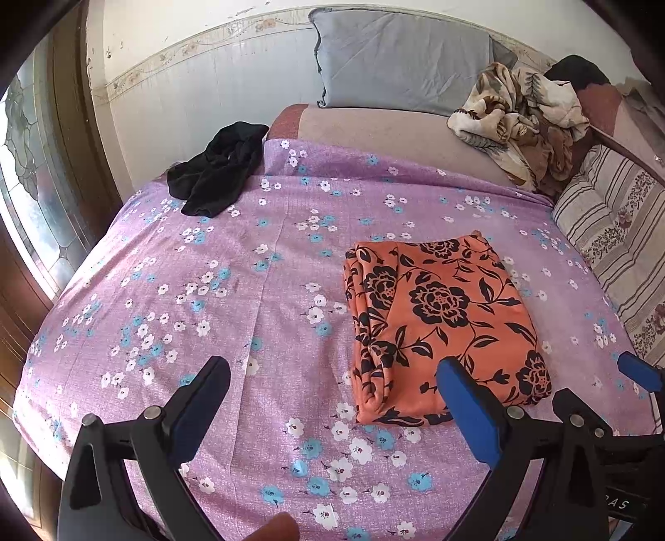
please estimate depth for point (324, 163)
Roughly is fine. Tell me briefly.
Maybe 59 cm.
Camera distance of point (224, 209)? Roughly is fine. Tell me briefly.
Point (224, 209) sits about 58 cm away.
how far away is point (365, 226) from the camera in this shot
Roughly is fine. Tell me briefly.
Close to 50 cm.
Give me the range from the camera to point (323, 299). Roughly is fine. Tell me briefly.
37 cm, roughly.
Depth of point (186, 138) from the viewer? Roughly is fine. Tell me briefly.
Close to 82 cm.
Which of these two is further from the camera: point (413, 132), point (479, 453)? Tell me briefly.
Point (413, 132) is the more distant one.
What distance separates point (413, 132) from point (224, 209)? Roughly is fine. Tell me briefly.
Estimated: 53 cm.
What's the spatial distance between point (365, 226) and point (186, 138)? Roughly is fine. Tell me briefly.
I'd say 90 cm.
